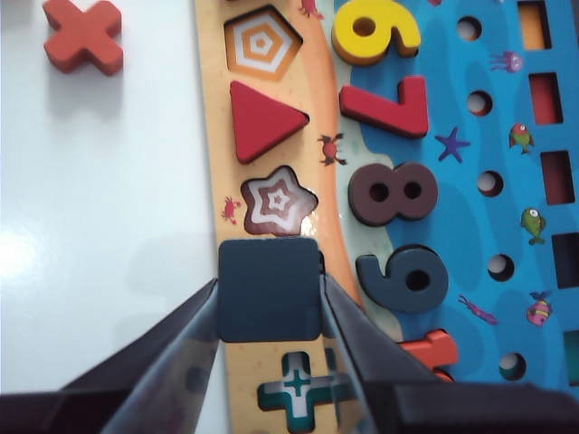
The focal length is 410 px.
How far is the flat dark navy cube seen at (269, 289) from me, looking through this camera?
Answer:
about 4.4 inches
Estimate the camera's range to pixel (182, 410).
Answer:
about 3.4 inches
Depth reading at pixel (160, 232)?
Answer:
about 6.6 inches
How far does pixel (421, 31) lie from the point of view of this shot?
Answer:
about 6.8 inches
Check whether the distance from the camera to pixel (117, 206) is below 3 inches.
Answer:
no
